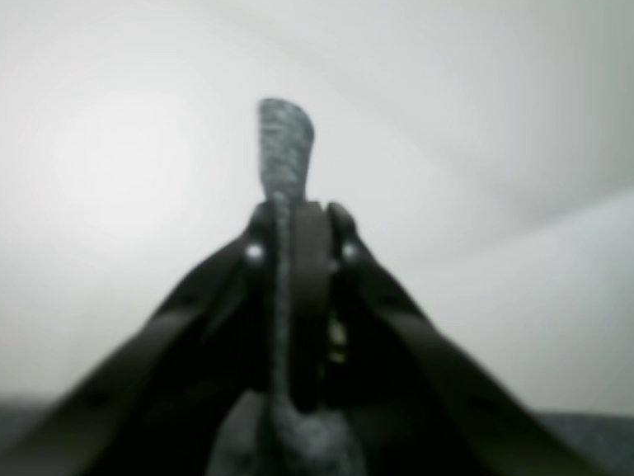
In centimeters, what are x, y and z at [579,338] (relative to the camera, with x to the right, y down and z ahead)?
(12.5, 4.9, 22.0)

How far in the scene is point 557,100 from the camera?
253mm

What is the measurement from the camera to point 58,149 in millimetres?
179

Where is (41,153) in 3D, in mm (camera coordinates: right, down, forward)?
(-112, -34, 177)

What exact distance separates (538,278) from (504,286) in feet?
0.064

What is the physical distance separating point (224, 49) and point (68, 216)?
10.4 cm

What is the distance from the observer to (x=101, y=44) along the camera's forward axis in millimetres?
197

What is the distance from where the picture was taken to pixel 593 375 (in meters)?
0.216

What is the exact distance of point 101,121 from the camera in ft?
0.613

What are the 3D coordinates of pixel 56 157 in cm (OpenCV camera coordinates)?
(-10.7, -3.3, 17.8)

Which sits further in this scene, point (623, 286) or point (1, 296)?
point (623, 286)

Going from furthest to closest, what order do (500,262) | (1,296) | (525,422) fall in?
(500,262), (1,296), (525,422)

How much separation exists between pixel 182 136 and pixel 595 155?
0.214m

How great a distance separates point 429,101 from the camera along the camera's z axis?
23.2 cm

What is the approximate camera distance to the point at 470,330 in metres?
0.207

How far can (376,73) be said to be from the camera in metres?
0.228

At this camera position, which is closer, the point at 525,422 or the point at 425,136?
the point at 525,422

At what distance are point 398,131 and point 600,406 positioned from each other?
15.9 centimetres

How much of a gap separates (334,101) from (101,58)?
10.6 cm

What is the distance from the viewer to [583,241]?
23.5 centimetres

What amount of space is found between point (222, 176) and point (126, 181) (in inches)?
1.55

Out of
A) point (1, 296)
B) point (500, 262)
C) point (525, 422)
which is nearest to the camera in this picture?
point (525, 422)
